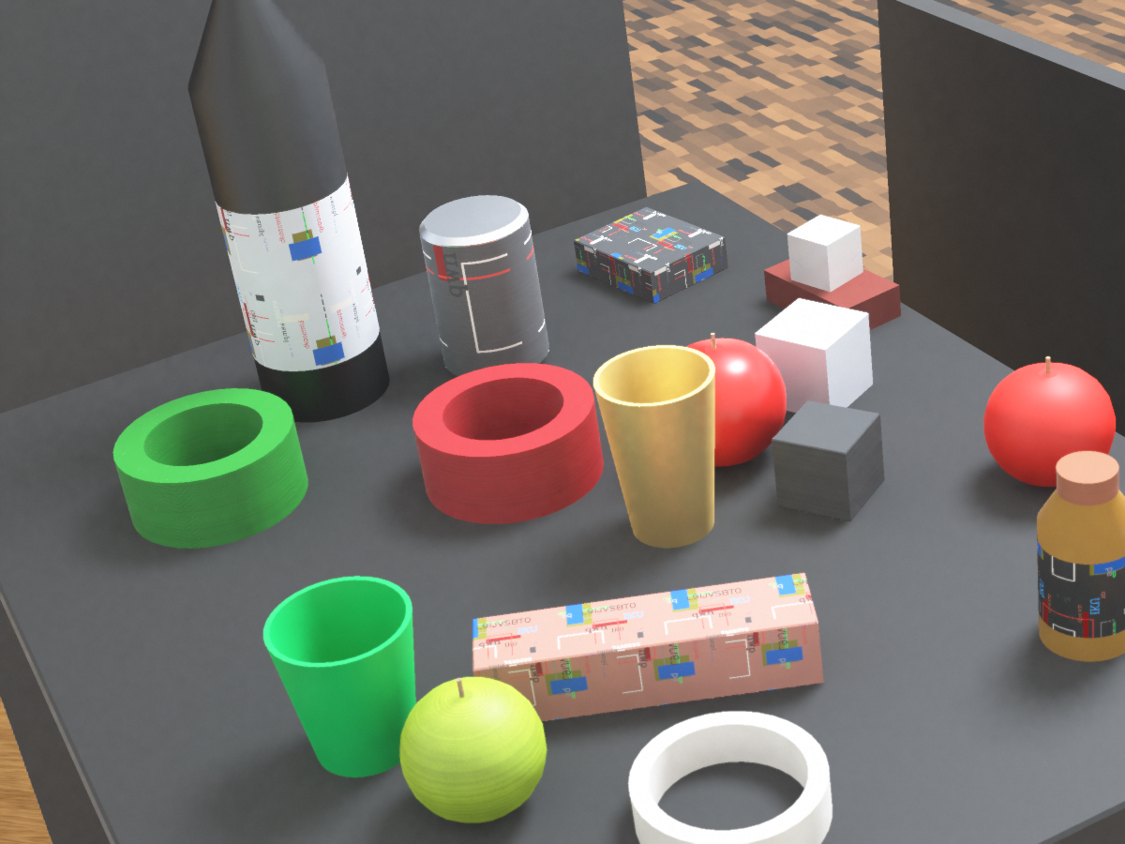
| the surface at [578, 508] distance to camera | 1.20 m |
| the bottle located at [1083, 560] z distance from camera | 0.98 m |
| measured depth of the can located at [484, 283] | 1.31 m |
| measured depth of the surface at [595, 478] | 1.22 m |
